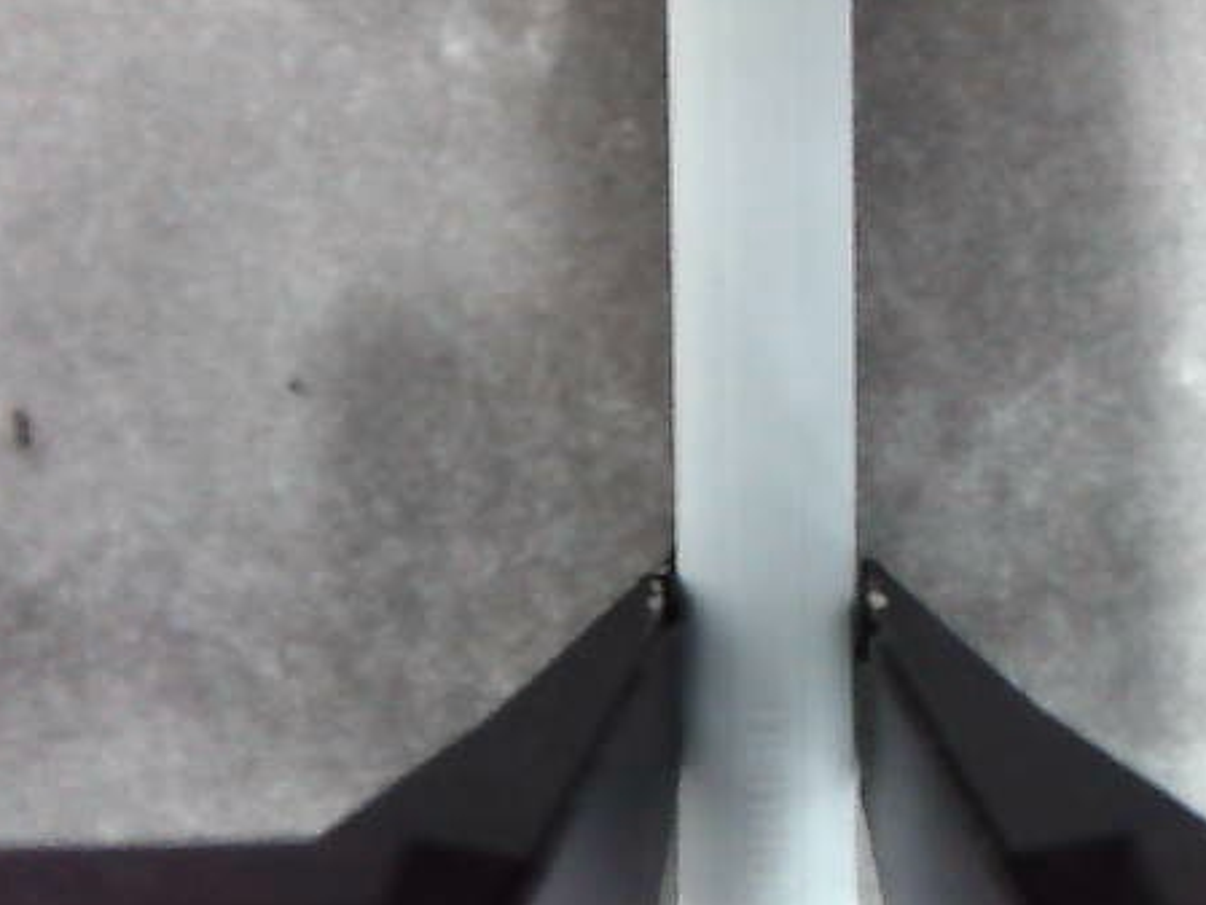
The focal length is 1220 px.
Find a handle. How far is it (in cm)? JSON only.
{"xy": [761, 251], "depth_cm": 11.2}
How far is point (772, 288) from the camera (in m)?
0.112
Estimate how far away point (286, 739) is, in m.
0.130
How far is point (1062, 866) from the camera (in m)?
0.070
